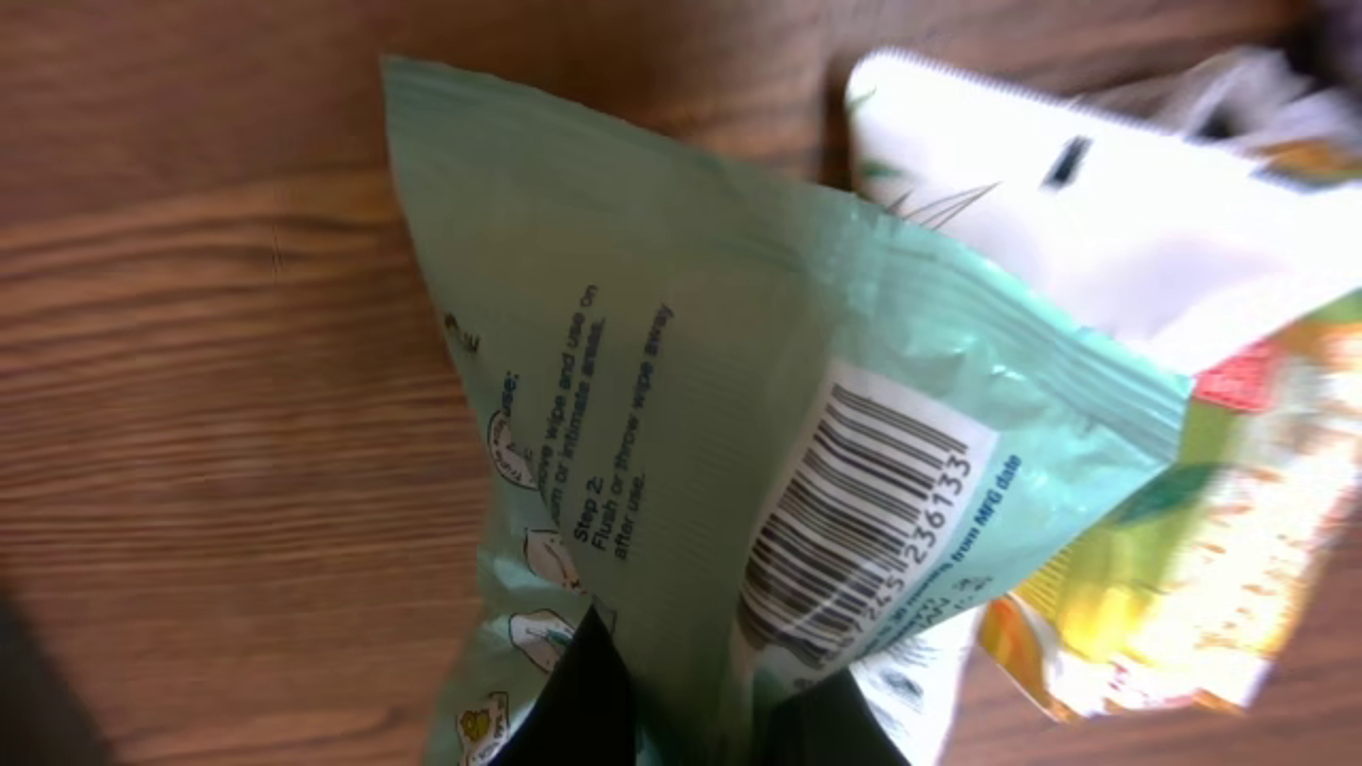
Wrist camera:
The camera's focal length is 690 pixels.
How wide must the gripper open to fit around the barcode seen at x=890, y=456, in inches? Looks like 0.6 inches.
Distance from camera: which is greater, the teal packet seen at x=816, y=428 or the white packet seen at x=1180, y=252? The white packet, by depth.
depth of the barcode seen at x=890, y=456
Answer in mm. Maybe 59 millimetres.
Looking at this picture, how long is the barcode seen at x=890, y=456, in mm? Best guess, 26 millimetres.
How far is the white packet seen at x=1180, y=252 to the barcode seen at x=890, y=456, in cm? Just about 6.7 centimetres.
